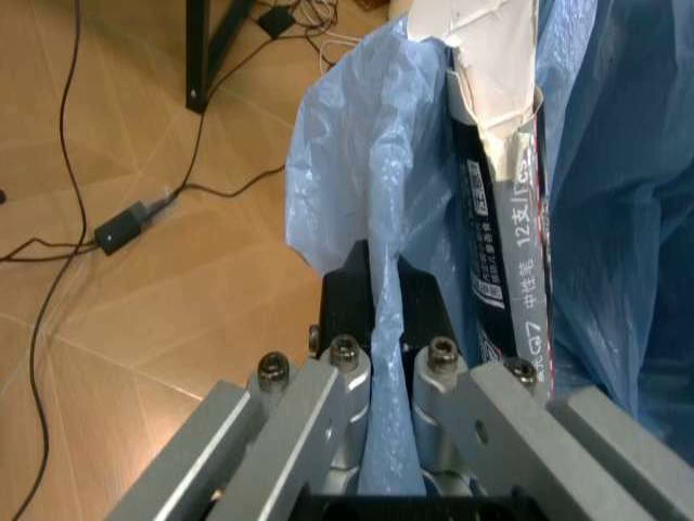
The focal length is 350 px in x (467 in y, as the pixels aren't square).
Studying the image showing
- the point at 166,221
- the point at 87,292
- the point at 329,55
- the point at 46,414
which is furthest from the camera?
the point at 329,55

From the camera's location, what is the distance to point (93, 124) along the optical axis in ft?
3.278

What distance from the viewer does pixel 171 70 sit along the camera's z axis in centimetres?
118.4

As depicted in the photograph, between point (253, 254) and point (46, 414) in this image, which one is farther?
point (253, 254)

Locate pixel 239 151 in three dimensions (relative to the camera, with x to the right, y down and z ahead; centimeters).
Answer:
(-34.8, -26.9, 114.1)

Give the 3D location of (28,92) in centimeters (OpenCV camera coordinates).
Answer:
(-88.4, -35.2, 96.7)

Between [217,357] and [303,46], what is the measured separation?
3.511ft

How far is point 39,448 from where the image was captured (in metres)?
0.682

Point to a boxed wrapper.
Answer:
[499,250]

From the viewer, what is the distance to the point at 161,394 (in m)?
0.791

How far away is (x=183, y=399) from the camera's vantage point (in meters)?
0.802

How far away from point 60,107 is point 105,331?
0.534m

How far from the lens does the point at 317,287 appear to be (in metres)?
1.040

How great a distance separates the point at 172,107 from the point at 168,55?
0.621 feet

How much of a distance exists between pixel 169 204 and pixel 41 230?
28.8cm

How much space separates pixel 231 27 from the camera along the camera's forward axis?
4.174 feet

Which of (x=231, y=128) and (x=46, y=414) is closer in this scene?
(x=46, y=414)

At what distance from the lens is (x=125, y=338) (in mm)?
811
